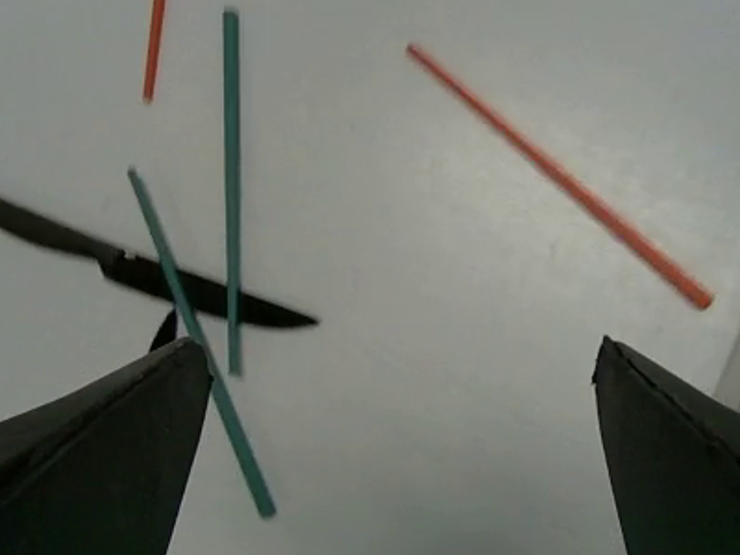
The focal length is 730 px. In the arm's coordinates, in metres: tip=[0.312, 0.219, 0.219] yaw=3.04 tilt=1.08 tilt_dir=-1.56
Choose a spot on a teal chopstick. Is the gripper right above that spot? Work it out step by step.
Teal chopstick: pixel (239, 441)
Spot straight below the gripper: (499, 384)
Gap right in the image ≈ -0.129 m
Gap up in the image ≈ -0.029 m
Image right, in the arm's axes = (cos(yaw), sin(yaw)) = (cos(3.04), sin(3.04)) = (-0.995, 0.101)
Image up, in the arm's axes = (-sin(yaw), cos(yaw)) = (-0.101, -0.995)
Move = gap right × image right + gap up × image up = -0.129 × (-0.995, 0.101) + (-0.029) × (-0.101, -0.995) = (0.131, 0.016) m
New position = tip + move = (0.312, 0.219) + (0.131, 0.016) = (0.443, 0.235) m
Distance to move = √(0.131² + 0.016²) = 0.132 m
Lined up (within 0.02 m)? 0.132 ≥ 0.02, so no
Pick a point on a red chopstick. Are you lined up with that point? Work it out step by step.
Red chopstick: pixel (666, 269)
Spot straight below the gripper: (499, 384)
Gap right in the image ≈ 0.077 m
Gap up in the image ≈ 0.051 m
Image right, in the arm's axes = (cos(yaw), sin(yaw)) = (cos(3.04), sin(3.04)) = (-0.995, 0.101)
Image up, in the arm's axes = (-sin(yaw), cos(yaw)) = (-0.101, -0.995)
Move = gap right × image right + gap up × image up = 0.077 × (-0.995, 0.101) + 0.051 × (-0.101, -0.995) = (-0.082, -0.043) m
New position = tip + move = (0.312, 0.219) + (-0.082, -0.043) = (0.230, 0.176) m
Distance to move = √((-0.082)² + (-0.043)²) = 0.093 m
Lined up (within 0.02 m)? 0.093 ≥ 0.02, so no
